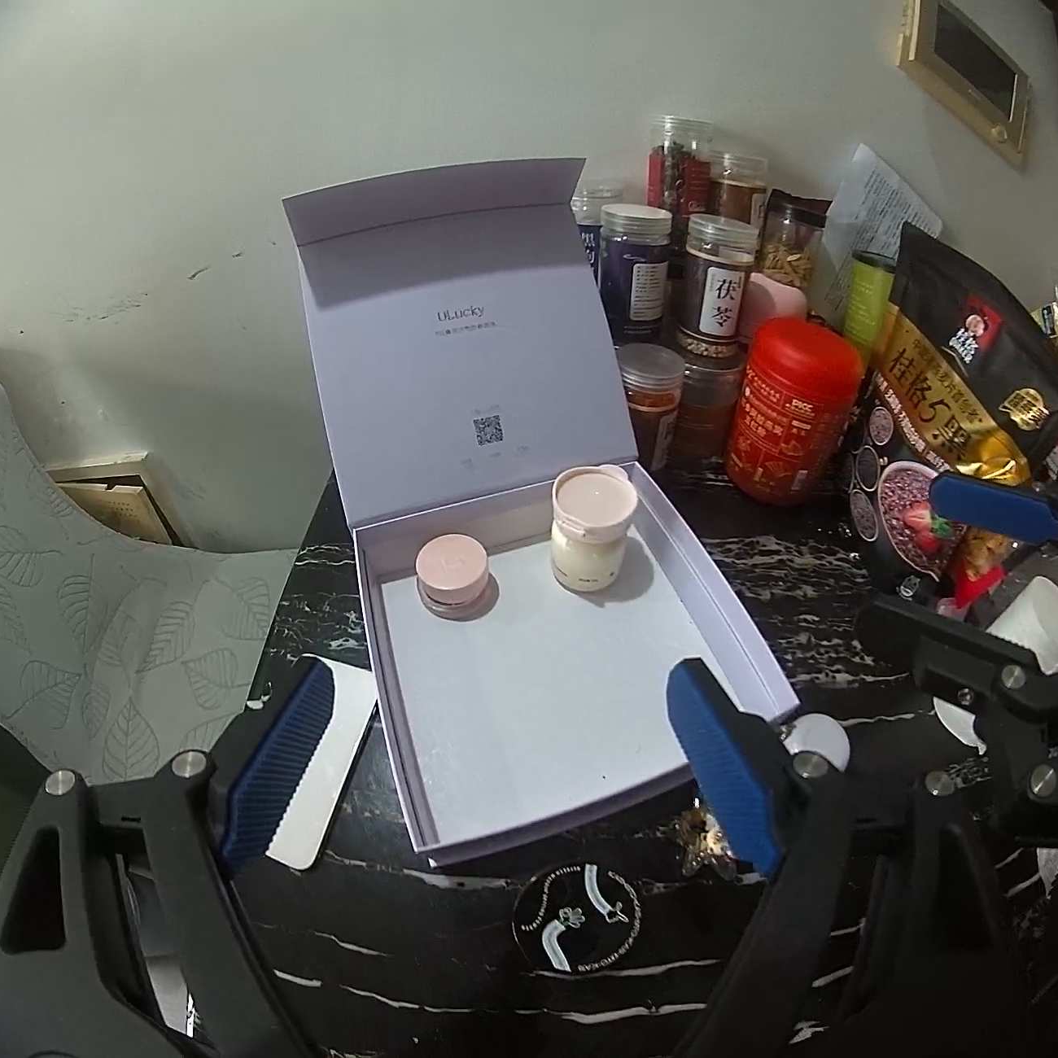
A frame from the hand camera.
- If a bug swapped left and right in a detector, which object would it wrongly call the left one, the red canister or the low pink-lidded jar?
- the red canister
- To push the pink cap at 592,536 away from the red canister, which side of the pink cap at 592,536 does my hand go on, right or left, from the camera's view?
- right
- Rejecting the object shown higher in the frame, which of the low pink-lidded jar or the red canister would be chosen?
- the low pink-lidded jar
- On a centred gripper, which side is a bumper pad against the open lilac box at 714,602 least needed, right or left?
- left
